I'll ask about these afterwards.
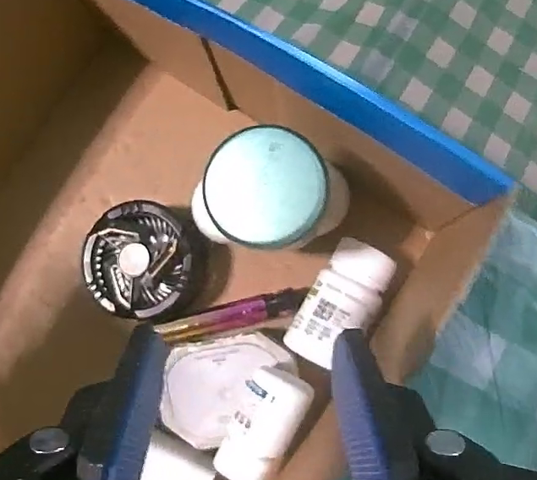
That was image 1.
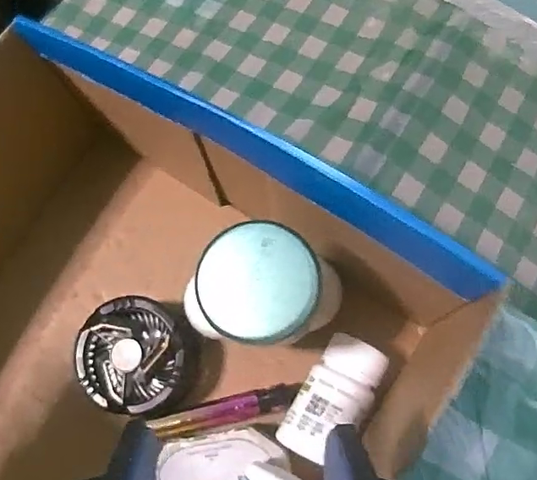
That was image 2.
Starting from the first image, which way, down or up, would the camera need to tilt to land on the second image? up
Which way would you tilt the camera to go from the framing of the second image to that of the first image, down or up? down
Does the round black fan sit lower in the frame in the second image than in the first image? yes
